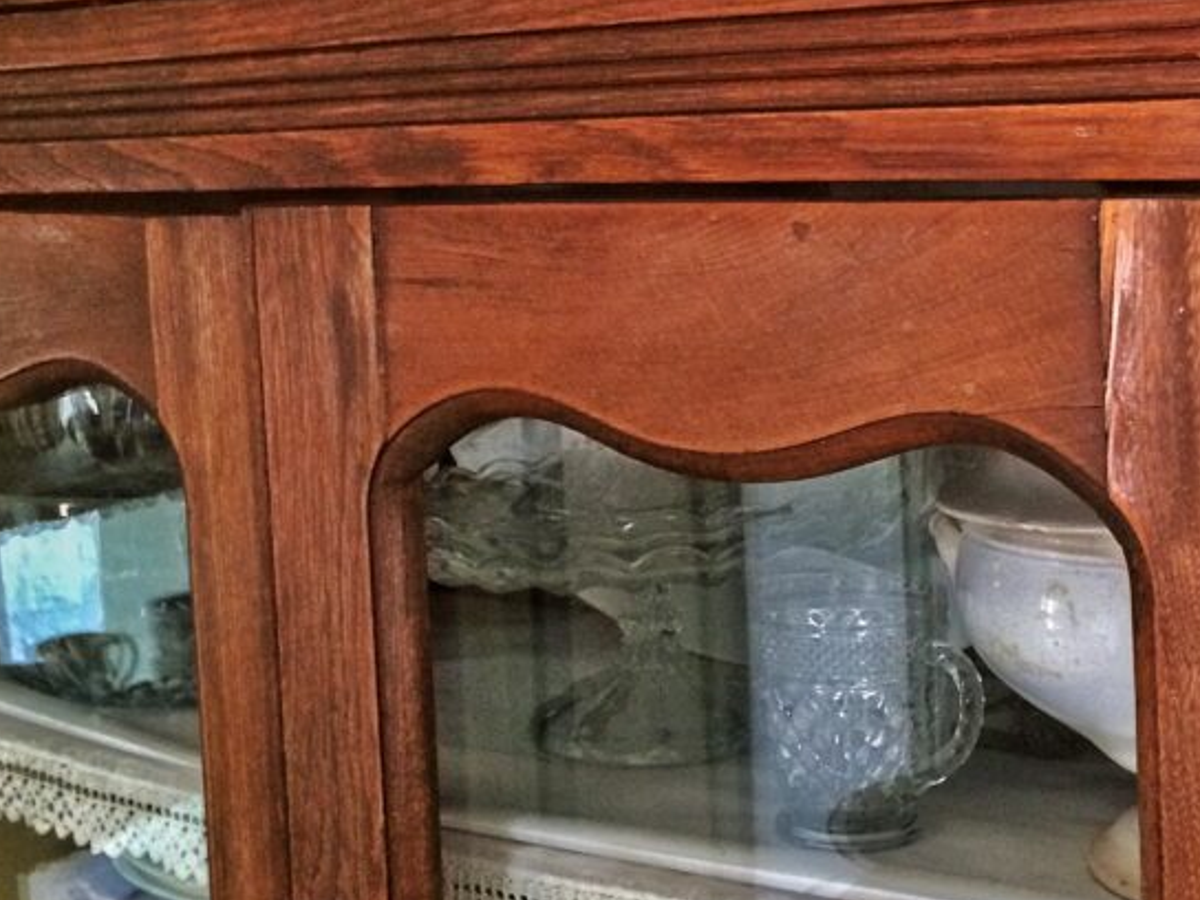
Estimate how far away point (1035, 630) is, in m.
0.509
